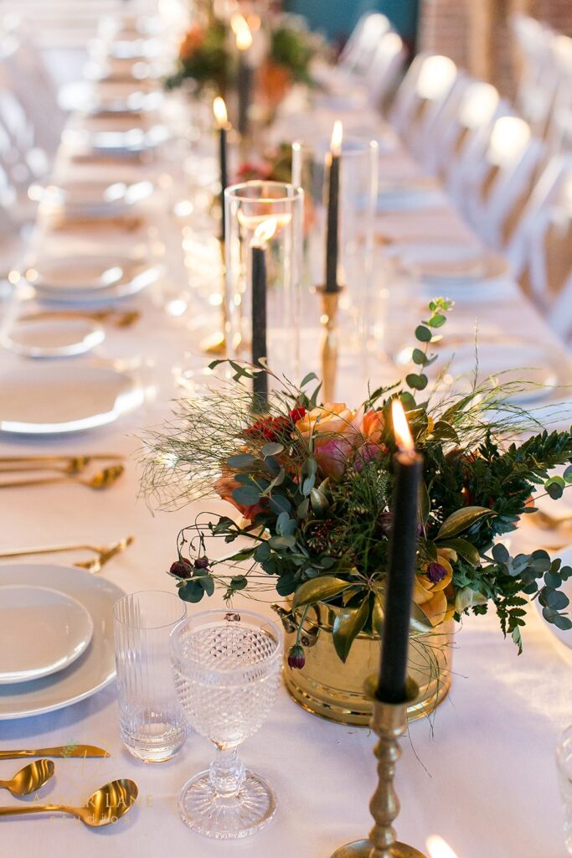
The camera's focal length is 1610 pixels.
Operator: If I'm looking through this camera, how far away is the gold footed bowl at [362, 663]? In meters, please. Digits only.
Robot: 1.52
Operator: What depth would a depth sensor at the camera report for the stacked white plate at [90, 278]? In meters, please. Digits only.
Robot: 2.78
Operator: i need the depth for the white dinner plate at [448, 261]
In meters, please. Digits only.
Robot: 3.01
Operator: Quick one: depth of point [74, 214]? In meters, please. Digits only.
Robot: 3.33
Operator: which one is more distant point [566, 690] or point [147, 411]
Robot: point [147, 411]
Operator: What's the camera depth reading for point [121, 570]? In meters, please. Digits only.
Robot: 1.82
